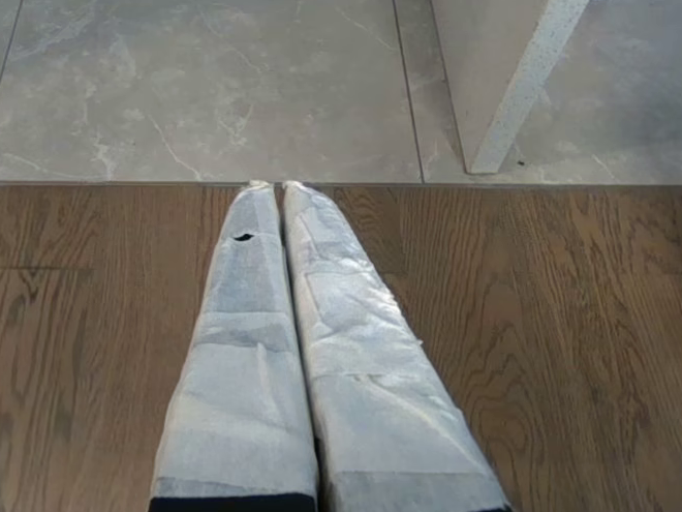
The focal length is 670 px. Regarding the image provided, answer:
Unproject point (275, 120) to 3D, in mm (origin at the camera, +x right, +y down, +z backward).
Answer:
(-98, -194, -957)

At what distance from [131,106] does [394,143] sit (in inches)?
15.04

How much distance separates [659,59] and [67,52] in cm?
90.8

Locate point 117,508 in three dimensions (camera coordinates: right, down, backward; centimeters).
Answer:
(-23.1, 26.1, -66.3)

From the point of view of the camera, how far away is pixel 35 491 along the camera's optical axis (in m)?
0.657

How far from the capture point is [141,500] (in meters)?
0.657

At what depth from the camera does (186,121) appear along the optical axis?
0.938 m

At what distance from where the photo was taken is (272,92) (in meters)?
0.985

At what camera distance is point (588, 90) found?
105.5 cm

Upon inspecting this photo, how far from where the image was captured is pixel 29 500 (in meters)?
0.651

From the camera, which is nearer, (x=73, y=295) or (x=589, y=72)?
(x=73, y=295)

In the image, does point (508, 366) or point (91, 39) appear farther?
point (91, 39)

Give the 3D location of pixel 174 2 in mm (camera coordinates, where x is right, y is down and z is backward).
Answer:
(-277, -419, -1065)

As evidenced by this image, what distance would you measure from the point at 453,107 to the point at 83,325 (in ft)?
1.985

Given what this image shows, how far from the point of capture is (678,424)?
809mm

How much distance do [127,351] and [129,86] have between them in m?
0.428

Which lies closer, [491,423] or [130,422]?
[130,422]

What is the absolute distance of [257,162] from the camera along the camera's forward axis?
0.913m

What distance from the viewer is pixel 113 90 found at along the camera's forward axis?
952 mm

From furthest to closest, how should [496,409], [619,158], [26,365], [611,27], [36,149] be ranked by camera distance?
[611,27] → [619,158] → [36,149] → [496,409] → [26,365]

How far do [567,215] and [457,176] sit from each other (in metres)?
0.147

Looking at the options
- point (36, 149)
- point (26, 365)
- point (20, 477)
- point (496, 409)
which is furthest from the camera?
point (36, 149)

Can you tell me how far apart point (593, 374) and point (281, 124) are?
1.660 feet
